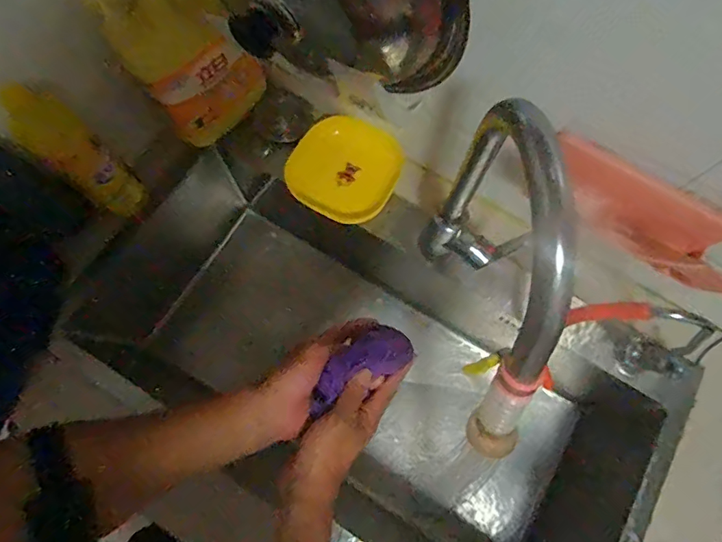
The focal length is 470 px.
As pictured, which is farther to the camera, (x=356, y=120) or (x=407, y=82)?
(x=356, y=120)

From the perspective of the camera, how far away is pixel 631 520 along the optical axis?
0.549m

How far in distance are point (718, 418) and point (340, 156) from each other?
0.601 m

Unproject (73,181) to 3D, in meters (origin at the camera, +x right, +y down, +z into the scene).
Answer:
(-0.396, -0.125, 0.665)

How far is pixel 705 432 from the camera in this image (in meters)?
0.603

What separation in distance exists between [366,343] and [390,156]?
0.910 feet

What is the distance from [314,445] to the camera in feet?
1.375

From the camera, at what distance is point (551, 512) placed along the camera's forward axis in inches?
24.53

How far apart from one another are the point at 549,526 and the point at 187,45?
2.413ft

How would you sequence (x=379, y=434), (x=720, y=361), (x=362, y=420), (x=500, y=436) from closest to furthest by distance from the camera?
(x=500, y=436), (x=362, y=420), (x=720, y=361), (x=379, y=434)

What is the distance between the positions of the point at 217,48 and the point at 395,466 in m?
0.642

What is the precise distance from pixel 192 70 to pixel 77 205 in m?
0.269

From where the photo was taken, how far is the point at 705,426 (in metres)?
0.607

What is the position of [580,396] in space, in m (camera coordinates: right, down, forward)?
(0.319, 0.181, 0.684)

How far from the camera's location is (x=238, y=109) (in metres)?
0.649

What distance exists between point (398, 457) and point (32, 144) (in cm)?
67.1

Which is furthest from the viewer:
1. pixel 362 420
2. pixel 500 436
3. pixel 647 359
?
pixel 647 359

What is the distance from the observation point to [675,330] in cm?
59.0

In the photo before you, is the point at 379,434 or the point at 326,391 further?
the point at 379,434

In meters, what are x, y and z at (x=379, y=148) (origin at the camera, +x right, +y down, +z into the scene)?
(0.025, -0.167, 0.634)

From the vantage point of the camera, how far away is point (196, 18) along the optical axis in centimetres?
52.0

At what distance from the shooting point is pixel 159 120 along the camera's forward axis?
60.6cm

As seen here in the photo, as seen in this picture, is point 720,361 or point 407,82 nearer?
point 407,82
